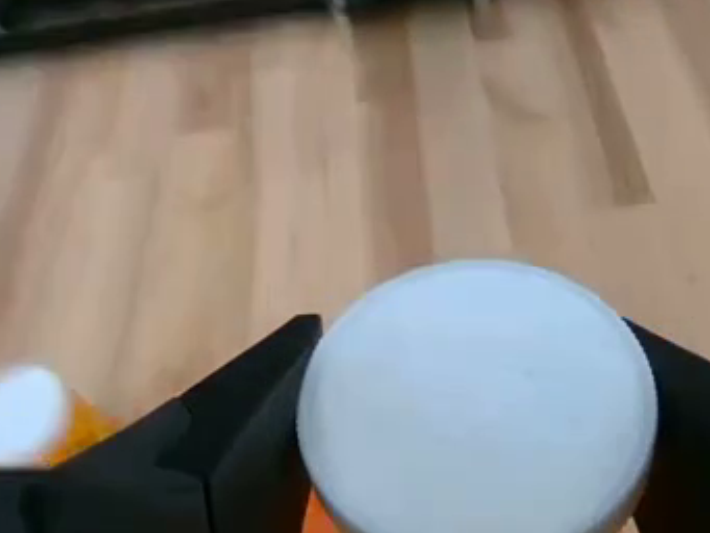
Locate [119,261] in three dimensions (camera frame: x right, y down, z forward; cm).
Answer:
(-14.5, -0.4, 43.1)

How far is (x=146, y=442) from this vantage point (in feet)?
0.23

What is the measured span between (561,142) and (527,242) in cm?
7.9

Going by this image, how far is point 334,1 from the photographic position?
1.637 ft

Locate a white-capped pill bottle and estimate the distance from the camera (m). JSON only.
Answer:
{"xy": [477, 396], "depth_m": 0.083}

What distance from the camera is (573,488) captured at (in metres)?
0.07

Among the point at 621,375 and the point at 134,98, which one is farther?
the point at 134,98

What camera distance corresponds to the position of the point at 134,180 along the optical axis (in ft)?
1.52

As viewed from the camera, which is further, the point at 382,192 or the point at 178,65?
the point at 178,65

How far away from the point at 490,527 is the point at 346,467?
0.058 feet

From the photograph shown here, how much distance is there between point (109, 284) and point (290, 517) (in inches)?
14.28

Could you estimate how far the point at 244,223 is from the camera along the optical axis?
428 mm

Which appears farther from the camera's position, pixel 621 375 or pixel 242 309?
pixel 242 309

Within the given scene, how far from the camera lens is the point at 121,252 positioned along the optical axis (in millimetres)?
434

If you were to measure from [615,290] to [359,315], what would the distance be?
0.30 meters

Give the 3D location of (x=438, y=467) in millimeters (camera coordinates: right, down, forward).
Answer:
(10, 23, 78)

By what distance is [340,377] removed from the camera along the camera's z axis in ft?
0.29

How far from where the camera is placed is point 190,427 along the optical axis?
71 millimetres
